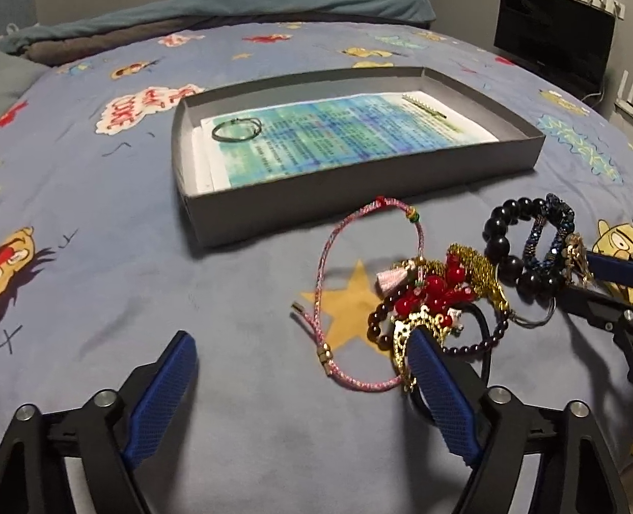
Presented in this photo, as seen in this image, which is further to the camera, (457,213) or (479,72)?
(479,72)

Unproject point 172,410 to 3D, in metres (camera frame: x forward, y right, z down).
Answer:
(0.084, -0.045, 0.050)

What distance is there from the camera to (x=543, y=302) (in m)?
0.148

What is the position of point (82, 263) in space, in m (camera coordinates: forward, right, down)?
(0.153, -0.142, 0.005)

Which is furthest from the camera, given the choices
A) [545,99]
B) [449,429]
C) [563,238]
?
[545,99]

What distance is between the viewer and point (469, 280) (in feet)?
0.496

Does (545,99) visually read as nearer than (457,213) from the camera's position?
No

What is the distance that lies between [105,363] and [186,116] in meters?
0.244

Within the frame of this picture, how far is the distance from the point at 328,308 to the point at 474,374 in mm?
76

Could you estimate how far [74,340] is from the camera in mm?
113

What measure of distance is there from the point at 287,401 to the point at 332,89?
312 mm

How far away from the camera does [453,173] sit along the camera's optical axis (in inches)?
7.69

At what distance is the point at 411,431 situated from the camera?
0.363ft

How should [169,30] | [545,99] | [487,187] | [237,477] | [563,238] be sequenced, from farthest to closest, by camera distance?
[169,30] → [545,99] → [487,187] → [563,238] → [237,477]

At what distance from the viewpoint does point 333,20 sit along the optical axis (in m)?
0.944

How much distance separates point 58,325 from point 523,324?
24.5 centimetres

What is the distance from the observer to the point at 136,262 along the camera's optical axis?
0.511 feet

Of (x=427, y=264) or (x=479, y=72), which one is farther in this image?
(x=479, y=72)

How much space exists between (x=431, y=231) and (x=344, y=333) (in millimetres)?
84

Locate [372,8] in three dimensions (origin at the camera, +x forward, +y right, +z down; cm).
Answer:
(93.4, 23.4, -97.1)

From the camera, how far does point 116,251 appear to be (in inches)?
6.40

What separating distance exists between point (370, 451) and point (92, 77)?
0.803 m

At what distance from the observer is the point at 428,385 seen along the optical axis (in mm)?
92
